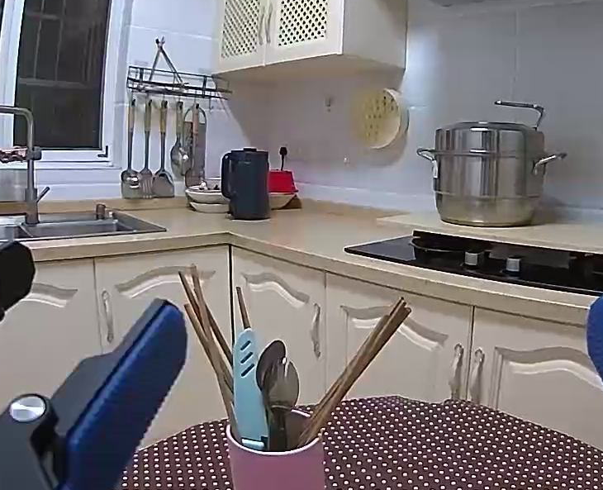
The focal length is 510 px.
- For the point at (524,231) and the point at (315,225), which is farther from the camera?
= point at (315,225)
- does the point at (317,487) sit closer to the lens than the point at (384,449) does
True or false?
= True.
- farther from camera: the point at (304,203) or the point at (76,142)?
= point at (304,203)
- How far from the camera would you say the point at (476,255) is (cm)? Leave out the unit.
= 105.6
